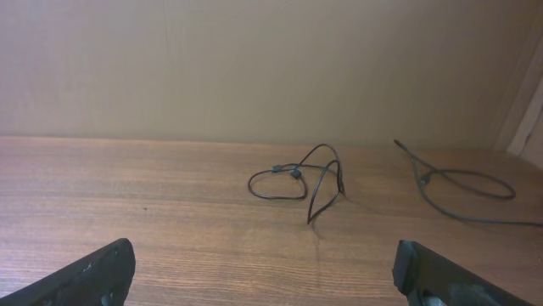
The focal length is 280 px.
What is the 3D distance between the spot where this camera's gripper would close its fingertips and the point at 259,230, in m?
0.289

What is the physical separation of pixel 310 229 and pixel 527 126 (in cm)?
56.8

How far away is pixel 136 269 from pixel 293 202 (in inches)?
9.14

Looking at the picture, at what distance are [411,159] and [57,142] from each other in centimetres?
78.5

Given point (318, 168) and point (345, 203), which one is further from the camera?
point (318, 168)

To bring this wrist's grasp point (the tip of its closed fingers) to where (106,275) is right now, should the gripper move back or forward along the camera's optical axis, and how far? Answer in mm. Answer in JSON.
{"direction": "back", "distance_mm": 17}

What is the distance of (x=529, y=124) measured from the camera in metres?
0.588

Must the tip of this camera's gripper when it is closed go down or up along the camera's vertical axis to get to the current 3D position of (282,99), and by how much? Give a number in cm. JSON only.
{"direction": "up", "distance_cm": 14.8}

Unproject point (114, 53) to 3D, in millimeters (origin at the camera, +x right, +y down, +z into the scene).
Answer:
(-322, -206, 568)

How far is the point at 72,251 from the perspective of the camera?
1.093 feet

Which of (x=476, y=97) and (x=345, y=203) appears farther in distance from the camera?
(x=476, y=97)

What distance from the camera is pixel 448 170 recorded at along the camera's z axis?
1.763ft

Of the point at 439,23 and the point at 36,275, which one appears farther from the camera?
the point at 439,23

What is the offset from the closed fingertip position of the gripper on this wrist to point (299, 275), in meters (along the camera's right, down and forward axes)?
(0.034, 0.104, 0.214)

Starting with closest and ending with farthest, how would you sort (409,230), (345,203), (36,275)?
(36,275) → (409,230) → (345,203)

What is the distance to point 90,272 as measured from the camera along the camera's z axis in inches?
2.80

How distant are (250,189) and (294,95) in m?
0.243

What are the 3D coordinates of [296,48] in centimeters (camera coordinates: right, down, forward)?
(5.6, -20.8, 55.3)

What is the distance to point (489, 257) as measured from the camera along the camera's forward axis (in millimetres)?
336

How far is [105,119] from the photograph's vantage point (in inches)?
24.93

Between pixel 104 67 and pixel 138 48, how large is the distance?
0.090 meters

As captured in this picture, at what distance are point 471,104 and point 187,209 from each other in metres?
0.613

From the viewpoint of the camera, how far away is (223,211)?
41.1cm

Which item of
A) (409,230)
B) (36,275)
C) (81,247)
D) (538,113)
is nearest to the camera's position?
(36,275)

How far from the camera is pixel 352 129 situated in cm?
62.3

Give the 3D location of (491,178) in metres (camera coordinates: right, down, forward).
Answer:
(0.421, 0.049, 0.514)

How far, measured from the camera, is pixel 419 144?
0.631 meters
